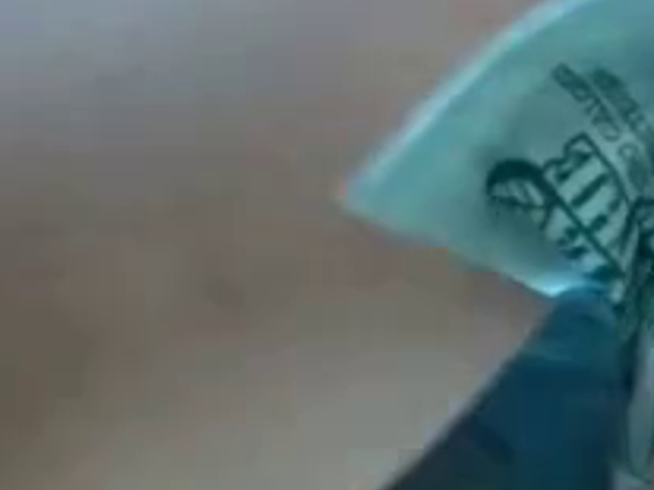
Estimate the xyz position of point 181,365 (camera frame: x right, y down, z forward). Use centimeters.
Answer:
(-1.5, 1.3, 11.7)

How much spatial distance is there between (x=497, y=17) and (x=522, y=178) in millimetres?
16

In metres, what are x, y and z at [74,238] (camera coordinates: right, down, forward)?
(-0.026, -0.001, 0.117)

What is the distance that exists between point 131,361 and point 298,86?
1.43 inches

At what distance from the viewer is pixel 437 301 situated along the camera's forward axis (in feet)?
0.345

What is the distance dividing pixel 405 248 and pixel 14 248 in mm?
43

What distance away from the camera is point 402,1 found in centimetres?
9.8

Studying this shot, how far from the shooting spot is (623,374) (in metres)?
0.096

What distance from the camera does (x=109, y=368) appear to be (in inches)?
4.72

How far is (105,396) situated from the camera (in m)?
0.121

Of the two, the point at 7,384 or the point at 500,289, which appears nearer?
the point at 500,289

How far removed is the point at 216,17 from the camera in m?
0.105

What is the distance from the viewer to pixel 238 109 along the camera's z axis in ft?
0.349

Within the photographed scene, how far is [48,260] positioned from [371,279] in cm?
3.6

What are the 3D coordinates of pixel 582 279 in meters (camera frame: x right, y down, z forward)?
(0.025, 0.004, 0.100)

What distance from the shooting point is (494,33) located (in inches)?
3.77

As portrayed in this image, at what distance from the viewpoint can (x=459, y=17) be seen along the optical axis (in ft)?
0.316

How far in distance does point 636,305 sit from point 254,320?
0.040 meters

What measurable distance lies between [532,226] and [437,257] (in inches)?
0.41
